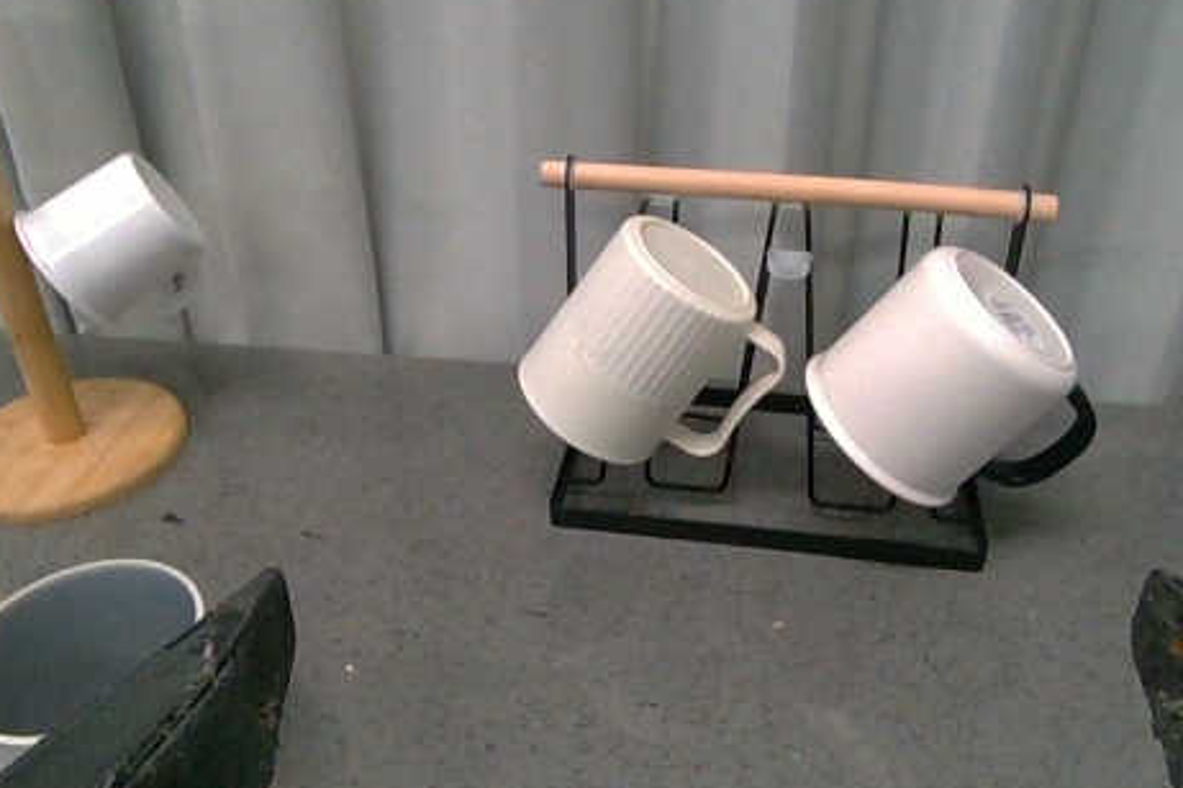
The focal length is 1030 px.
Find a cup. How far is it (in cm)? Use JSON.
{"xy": [953, 365], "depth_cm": 43.2}
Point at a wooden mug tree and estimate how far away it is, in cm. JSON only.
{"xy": [62, 450], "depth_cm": 58.6}
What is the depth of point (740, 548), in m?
0.528
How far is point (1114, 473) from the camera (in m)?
0.586
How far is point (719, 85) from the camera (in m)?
0.596
